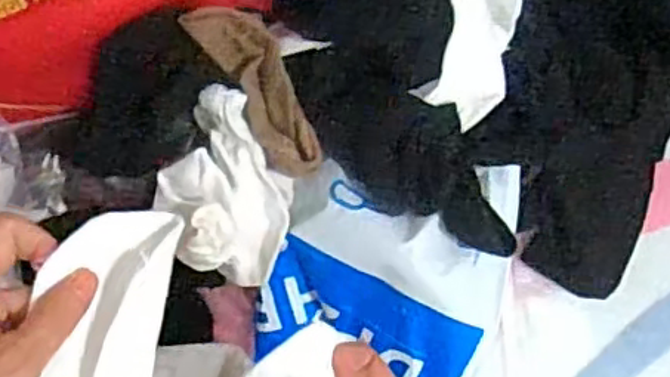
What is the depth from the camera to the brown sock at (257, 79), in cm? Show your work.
Edges: (211, 7), (314, 171)
Real size parallel to the image plane ≈ 12.5 cm
Size in pixels = √((314 − 211)² + (171 − 7)²) = 194 px
Focal length ≈ 830 px
Distance from the camera = focal length × real size / size in pixels = 830 × 12.5 / 194 = 53.5 cm
